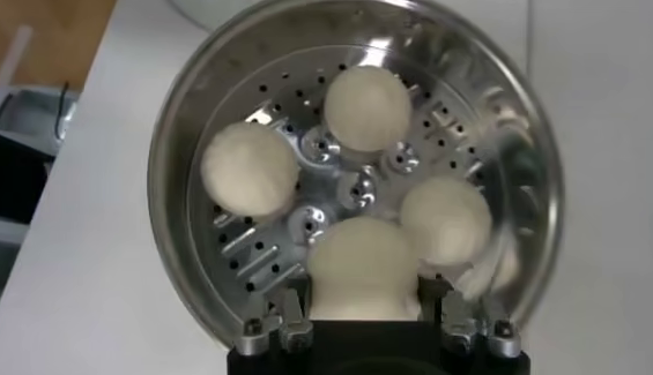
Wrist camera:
* **the spot at pixel x=286, y=120 depth value:** 342 mm
* **the spot at pixel x=638, y=73 depth value:** 565 mm
* **the spot at pixel x=532, y=338 depth value:** 449 mm
